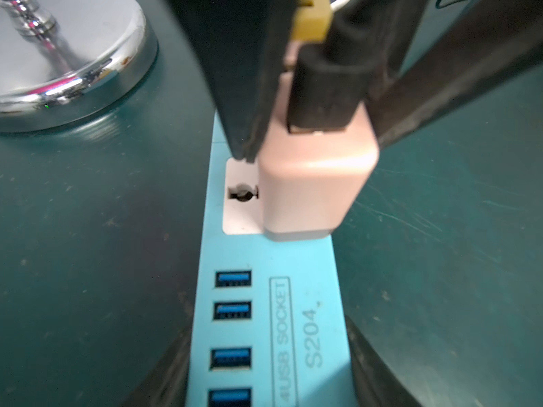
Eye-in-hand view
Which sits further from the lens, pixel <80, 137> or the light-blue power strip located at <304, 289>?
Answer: Pixel <80, 137> is more distant.
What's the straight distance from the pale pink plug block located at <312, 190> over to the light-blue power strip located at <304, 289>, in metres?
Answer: Roughly 0.034 m in a straight line.
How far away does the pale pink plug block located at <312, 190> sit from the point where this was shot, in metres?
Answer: It's about 0.059 m away.
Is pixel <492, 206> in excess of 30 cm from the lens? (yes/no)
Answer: no
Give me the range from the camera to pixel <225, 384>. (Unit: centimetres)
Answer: Its depth is about 6.6 cm.
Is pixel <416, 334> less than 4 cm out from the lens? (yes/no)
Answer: no
